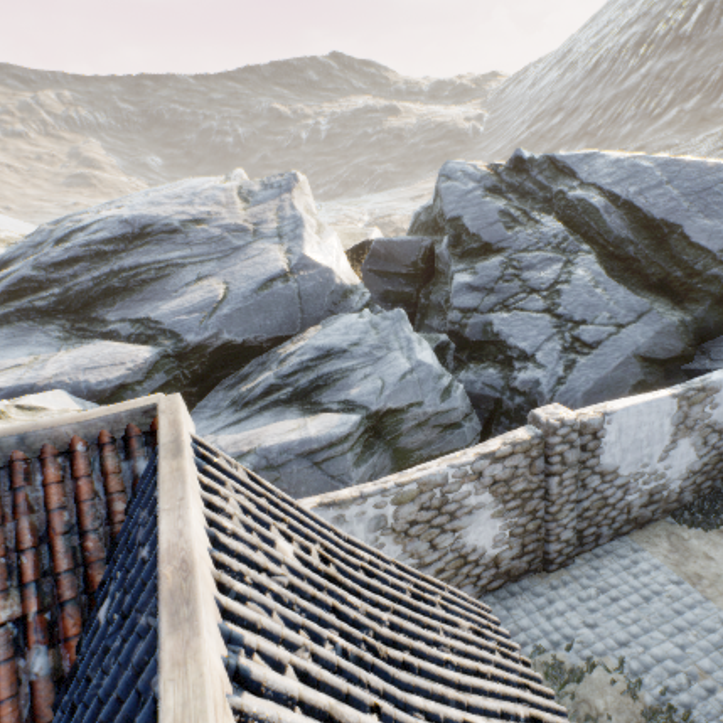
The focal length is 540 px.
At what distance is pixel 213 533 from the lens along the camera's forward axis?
10.4 feet

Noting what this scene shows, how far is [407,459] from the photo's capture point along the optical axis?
13.0m

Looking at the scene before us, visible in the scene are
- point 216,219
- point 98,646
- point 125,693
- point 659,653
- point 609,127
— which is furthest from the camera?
point 609,127

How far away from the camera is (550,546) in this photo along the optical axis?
9755 millimetres

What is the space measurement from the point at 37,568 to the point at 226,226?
16908mm

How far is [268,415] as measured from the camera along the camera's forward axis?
13.5 meters

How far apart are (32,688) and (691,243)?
51.9ft

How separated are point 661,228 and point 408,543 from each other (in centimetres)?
1187

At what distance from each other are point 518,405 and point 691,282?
590cm

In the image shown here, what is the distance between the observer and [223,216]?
20216 mm

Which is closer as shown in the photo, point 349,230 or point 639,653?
point 639,653

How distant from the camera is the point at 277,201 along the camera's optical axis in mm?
20585

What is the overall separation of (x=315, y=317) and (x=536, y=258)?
6.86 m

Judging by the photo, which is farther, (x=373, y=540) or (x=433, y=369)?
(x=433, y=369)

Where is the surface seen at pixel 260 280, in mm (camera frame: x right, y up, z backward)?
(-2880, 2402, -16549)

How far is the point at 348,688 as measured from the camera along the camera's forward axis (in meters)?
2.83

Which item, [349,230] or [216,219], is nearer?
[216,219]

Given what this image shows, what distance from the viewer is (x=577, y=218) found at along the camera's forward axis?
16.1m

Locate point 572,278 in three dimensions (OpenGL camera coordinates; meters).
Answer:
(5.86, 2.29, -14.29)

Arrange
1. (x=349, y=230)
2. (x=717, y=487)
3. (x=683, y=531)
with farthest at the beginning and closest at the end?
(x=349, y=230), (x=717, y=487), (x=683, y=531)

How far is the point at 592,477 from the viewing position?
972cm

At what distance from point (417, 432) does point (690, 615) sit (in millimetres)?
6596

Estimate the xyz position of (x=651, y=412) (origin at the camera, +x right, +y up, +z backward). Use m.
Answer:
(5.60, -0.97, -9.74)
